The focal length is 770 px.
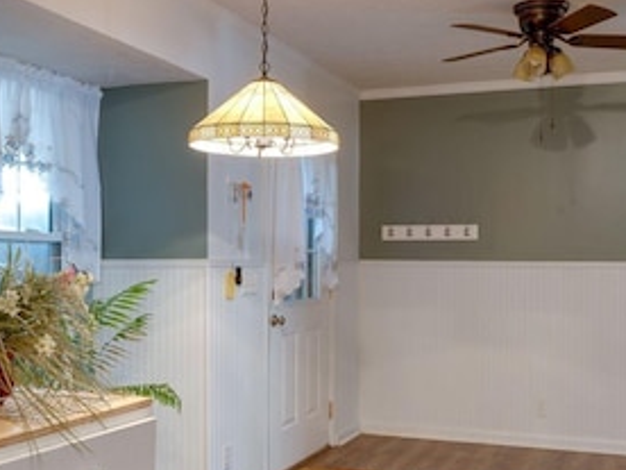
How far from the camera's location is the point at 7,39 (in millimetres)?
3142

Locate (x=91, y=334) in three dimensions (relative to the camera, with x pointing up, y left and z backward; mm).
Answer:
(-266, 578, -2064)

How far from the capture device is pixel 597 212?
5.01 m

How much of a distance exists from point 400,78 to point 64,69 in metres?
2.41

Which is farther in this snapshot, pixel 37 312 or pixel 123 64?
pixel 123 64

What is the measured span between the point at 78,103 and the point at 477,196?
2759 mm

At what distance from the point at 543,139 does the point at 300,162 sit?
5.58 ft

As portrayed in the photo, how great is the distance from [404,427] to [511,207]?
173 cm

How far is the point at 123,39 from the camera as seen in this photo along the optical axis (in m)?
3.20

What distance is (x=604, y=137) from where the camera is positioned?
16.4ft

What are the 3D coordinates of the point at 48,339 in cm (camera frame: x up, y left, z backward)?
(-25, 63, -189)

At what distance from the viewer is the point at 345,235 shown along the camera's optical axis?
5.46 metres

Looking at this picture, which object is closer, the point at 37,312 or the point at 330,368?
the point at 37,312

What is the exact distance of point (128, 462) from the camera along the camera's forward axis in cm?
205

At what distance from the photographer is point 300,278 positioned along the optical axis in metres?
4.54

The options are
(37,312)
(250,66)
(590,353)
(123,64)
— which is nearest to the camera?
(37,312)

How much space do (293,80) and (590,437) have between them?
298 centimetres

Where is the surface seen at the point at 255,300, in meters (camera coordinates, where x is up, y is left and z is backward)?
(-0.36, 0.31, -4.19)

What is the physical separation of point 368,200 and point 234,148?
308 cm

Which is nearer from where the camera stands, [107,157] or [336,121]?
[107,157]

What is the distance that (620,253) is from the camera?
4952mm

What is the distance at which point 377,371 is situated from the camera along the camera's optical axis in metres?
5.57

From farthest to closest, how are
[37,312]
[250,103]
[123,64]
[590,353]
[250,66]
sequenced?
[590,353] > [250,66] > [123,64] > [250,103] > [37,312]
